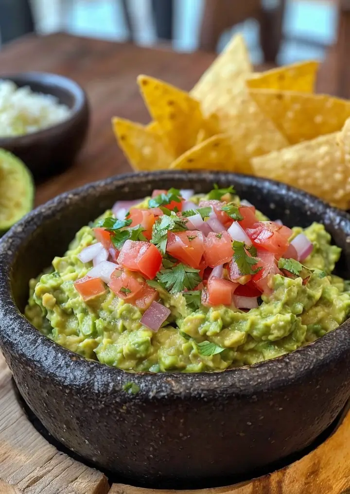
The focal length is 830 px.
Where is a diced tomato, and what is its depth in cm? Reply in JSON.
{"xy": [270, 237], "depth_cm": 35.4}
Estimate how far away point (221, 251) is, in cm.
34.2
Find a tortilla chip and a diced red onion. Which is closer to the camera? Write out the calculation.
Tortilla chip: pixel (223, 77), depth: about 52.4 cm
Diced red onion: pixel (103, 271), depth: about 34.6 cm
Comparison: 34.6 < 52.4
Answer: diced red onion
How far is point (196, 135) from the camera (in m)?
0.503
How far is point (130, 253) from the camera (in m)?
0.342
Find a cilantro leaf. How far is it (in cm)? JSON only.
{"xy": [179, 278], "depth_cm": 33.4}
